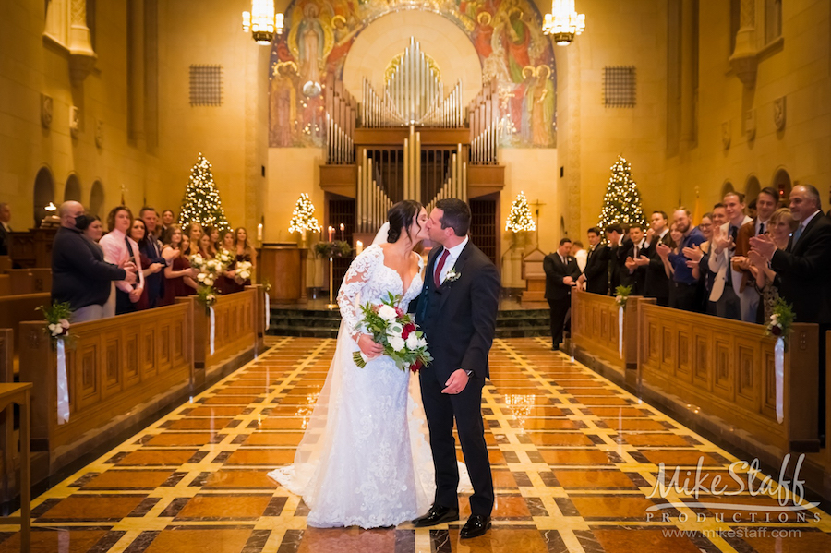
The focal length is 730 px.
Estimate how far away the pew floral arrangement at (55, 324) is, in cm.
494.1
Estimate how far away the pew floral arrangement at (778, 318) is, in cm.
486.7
